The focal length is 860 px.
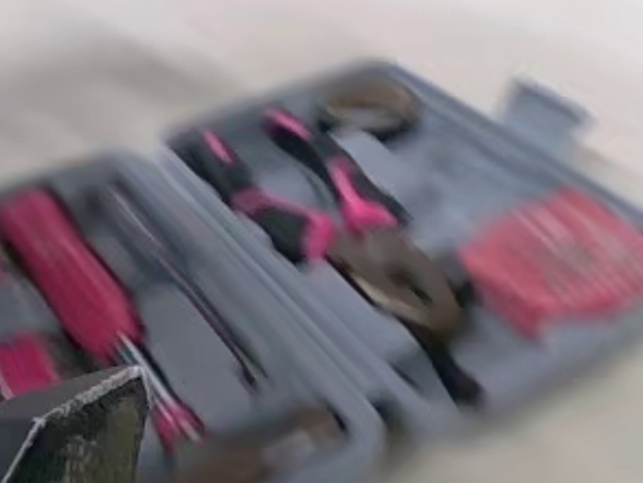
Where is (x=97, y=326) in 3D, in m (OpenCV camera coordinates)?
(-0.072, 0.027, 0.278)

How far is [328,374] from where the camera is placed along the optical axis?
24.8 cm

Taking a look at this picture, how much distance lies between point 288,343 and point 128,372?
161 millimetres

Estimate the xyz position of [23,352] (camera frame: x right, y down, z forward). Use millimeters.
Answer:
(-94, 35, 271)

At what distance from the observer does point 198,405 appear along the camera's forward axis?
0.809 feet

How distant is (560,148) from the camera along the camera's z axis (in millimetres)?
324

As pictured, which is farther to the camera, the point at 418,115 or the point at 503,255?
the point at 418,115

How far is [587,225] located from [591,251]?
1.5 centimetres

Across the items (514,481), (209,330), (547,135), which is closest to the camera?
(514,481)

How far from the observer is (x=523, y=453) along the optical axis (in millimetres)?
233

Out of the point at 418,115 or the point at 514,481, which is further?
the point at 418,115

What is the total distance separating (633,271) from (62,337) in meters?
0.184

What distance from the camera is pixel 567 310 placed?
0.256 m

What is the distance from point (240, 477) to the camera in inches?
8.67

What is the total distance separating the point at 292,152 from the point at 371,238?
0.234ft

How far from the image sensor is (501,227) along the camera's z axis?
0.292 metres

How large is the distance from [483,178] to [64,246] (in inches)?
6.14

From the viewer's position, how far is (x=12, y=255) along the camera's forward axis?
32.2 centimetres

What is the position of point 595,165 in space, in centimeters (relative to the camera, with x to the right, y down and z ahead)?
(11.0, -3.0, 34.3)

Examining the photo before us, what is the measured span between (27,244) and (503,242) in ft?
0.559

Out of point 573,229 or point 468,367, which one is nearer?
point 468,367

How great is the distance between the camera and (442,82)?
0.412m

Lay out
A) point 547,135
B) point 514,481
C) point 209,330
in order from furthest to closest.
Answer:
point 547,135, point 209,330, point 514,481
